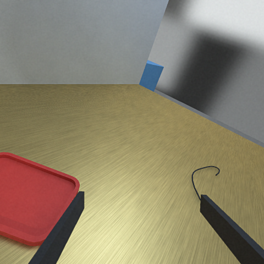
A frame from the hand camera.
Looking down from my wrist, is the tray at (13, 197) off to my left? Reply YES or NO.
YES.

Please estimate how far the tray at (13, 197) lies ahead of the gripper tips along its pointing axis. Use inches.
It's 6.1 inches.

